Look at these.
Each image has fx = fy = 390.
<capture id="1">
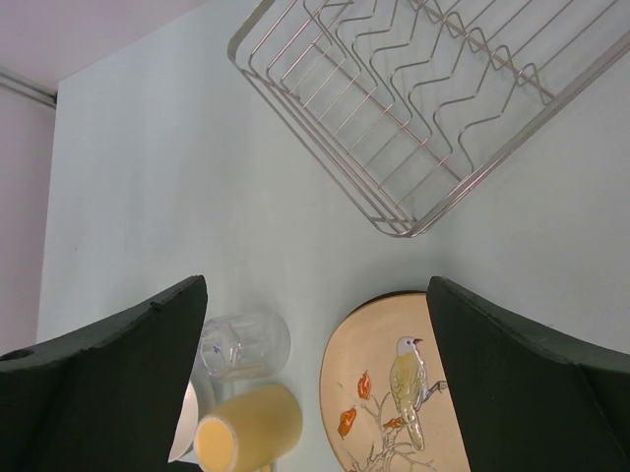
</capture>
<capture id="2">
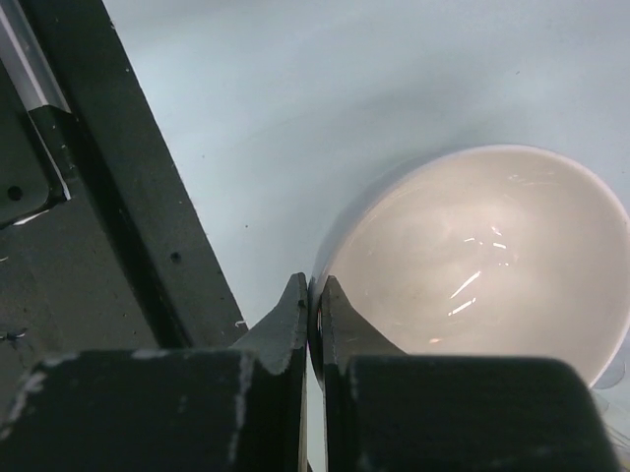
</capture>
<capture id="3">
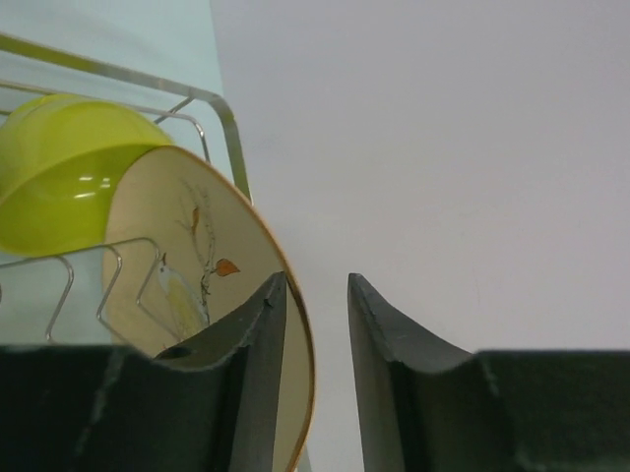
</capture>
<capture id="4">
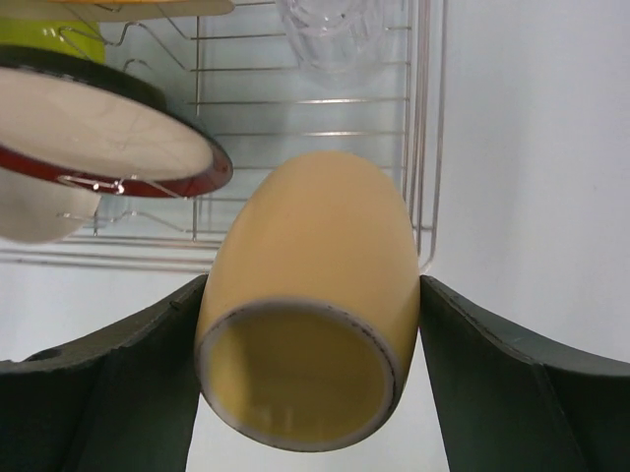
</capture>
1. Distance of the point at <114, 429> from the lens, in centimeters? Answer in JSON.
{"answer_cm": 7.3}
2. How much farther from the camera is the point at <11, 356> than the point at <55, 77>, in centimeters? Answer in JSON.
{"answer_cm": 23.8}
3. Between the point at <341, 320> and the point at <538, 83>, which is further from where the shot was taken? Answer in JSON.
{"answer": "point at <538, 83>"}
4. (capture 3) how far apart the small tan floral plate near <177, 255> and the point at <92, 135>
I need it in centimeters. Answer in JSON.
{"answer_cm": 7.5}
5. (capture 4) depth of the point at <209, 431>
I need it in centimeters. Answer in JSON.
{"answer_cm": 39.3}
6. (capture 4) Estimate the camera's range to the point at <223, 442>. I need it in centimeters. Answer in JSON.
{"answer_cm": 39.2}
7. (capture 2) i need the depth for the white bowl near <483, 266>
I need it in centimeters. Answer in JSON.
{"answer_cm": 17.0}
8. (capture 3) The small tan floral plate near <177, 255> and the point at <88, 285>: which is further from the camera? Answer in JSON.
{"answer": "point at <88, 285>"}
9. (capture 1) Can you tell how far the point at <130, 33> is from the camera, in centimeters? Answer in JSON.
{"answer_cm": 68.8}
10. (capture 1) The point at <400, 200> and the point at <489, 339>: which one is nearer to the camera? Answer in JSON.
{"answer": "point at <489, 339>"}
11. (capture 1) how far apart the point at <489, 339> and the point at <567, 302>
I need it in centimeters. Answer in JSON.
{"answer_cm": 30.7}
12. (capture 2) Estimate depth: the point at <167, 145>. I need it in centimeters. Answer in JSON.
{"answer_cm": 18.2}
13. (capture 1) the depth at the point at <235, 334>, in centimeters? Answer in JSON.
{"answer_cm": 40.6}
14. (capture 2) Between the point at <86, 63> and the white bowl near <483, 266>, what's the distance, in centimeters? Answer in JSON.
{"answer_cm": 20.6}
